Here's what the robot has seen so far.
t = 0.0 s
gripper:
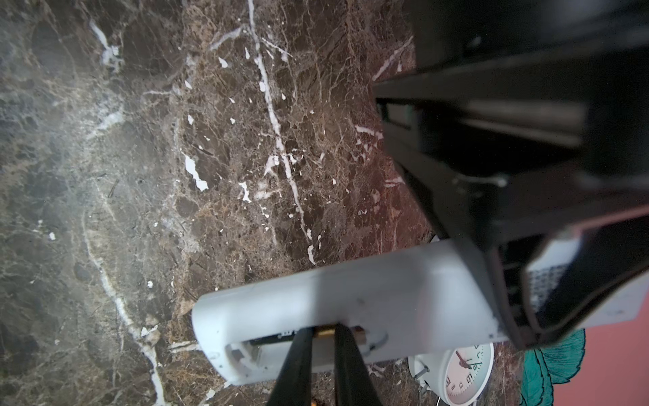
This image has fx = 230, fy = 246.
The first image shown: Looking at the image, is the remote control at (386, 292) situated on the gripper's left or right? That's right.
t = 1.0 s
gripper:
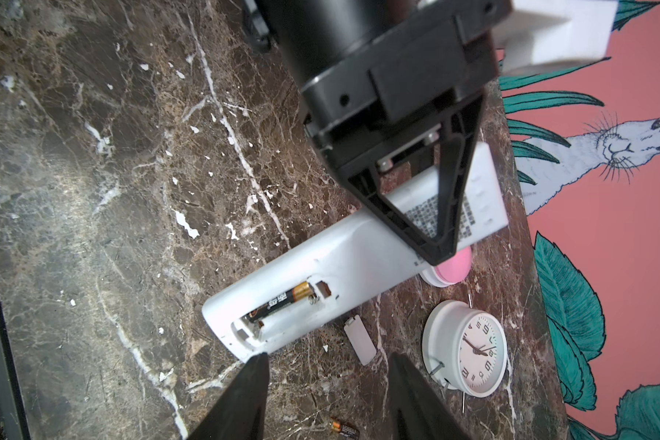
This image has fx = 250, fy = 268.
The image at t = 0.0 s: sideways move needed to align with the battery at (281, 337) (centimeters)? Looks like 1.6cm to the left.
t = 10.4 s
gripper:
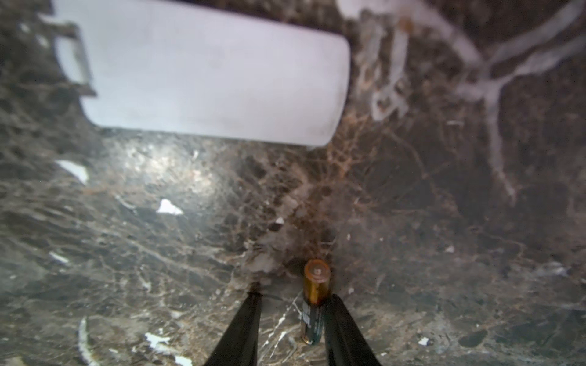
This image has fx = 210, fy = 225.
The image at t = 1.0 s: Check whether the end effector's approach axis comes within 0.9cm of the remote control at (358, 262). No
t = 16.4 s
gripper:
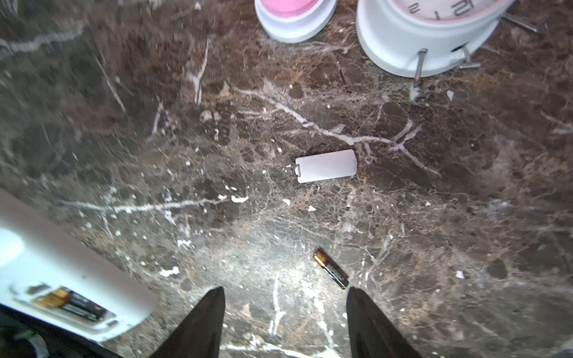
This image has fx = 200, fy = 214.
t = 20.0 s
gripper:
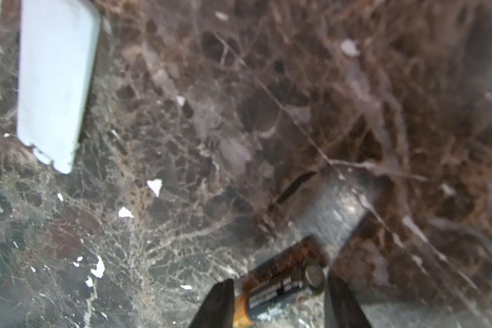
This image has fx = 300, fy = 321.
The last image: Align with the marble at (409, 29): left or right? Right, no doubt.
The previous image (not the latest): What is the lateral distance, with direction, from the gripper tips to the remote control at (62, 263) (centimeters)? Estimate: 12.8cm to the left.
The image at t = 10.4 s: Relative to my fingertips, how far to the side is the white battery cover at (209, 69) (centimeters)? About 1.8cm to the left.
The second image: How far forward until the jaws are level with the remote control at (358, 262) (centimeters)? Estimated 5.6cm.
